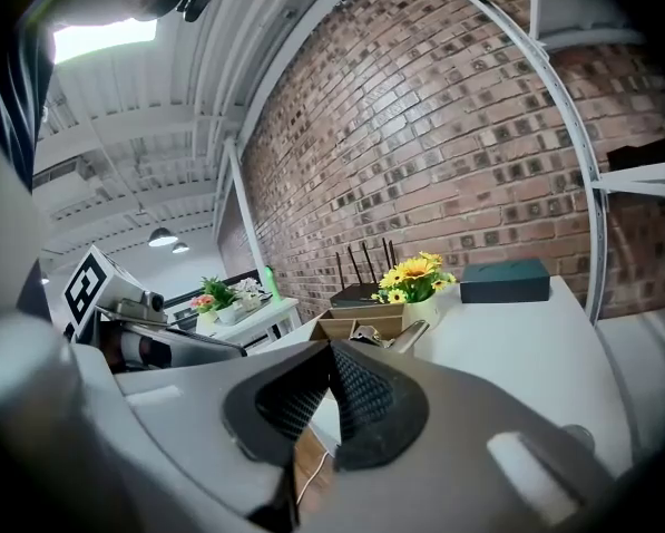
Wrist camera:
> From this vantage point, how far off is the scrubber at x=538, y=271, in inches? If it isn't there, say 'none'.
none
> Find any container. Give the pixel, then the depth in inches. If it isn't there, say 'none'.
x=335, y=330, 13.8 in
> What's the camera depth reading for the point at x=400, y=242, in inches?
25.7
> Distance from camera to the point at x=460, y=347: does it exceed 6 in? True or false?
True.
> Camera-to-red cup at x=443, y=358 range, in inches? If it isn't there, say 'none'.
none
